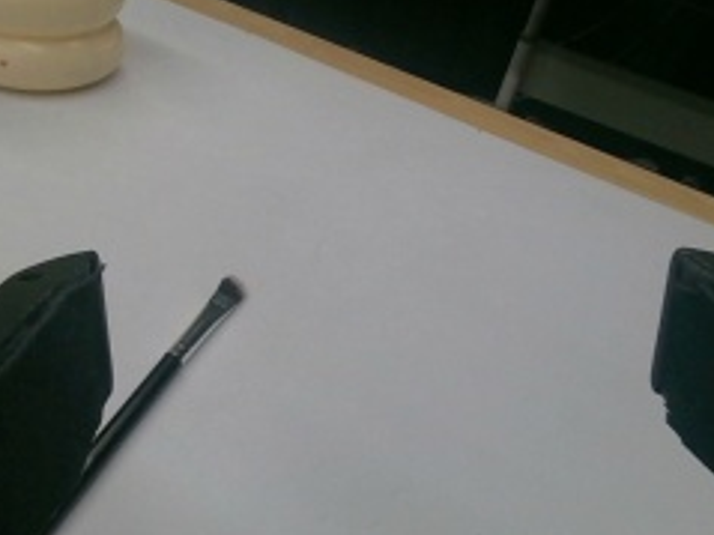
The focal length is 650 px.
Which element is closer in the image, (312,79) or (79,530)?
(79,530)

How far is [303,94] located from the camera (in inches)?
17.23

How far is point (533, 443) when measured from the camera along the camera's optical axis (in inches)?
9.61

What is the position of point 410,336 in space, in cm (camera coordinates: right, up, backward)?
(2.2, -2.8, -27.4)

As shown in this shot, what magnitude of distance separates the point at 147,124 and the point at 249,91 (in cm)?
8.5

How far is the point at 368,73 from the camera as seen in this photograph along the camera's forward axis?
21.52 inches

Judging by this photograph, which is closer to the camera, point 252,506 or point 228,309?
point 252,506

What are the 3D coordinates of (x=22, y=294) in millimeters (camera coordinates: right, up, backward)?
(-42, -3, -80)

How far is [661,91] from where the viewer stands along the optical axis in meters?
1.59

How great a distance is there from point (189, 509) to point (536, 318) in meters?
0.18

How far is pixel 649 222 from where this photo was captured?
15.80 inches

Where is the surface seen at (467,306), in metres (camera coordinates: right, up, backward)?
(0.049, -0.017, -0.298)

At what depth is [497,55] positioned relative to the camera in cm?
175.0

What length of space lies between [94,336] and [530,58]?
175.8 centimetres

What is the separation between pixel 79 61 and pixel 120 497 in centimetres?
26.4

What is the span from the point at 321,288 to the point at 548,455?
0.11 metres

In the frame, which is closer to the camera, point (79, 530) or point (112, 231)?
point (79, 530)

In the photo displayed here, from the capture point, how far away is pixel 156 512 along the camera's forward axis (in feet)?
0.62

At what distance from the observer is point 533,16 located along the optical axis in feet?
5.26

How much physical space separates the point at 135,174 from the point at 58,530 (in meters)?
0.19

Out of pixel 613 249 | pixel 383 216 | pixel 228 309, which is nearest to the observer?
pixel 228 309

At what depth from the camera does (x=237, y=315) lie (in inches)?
10.25

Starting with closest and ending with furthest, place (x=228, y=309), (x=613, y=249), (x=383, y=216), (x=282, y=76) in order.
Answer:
(x=228, y=309)
(x=383, y=216)
(x=613, y=249)
(x=282, y=76)
